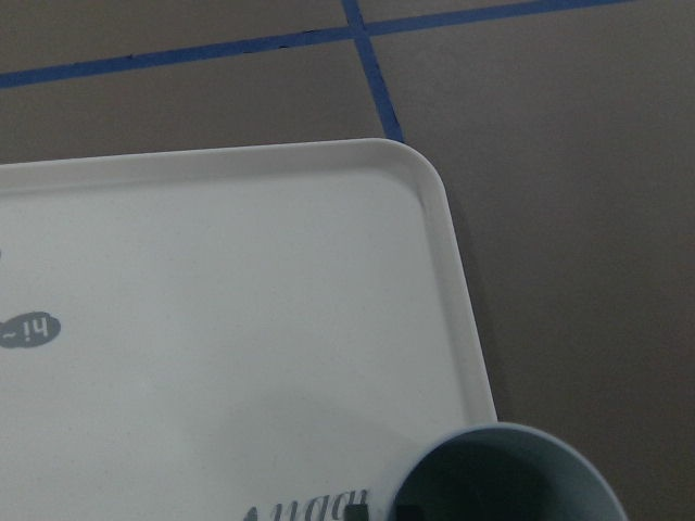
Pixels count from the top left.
Given the spot at (341, 490) and the spot at (566, 318), return the one closer to the camera.
The spot at (341, 490).

Given the spot at (67, 318) and the spot at (279, 122), return the one closer to the camera.
The spot at (67, 318).

Given the spot at (86, 297) and the spot at (572, 110), return the one closer to the camera.
The spot at (86, 297).

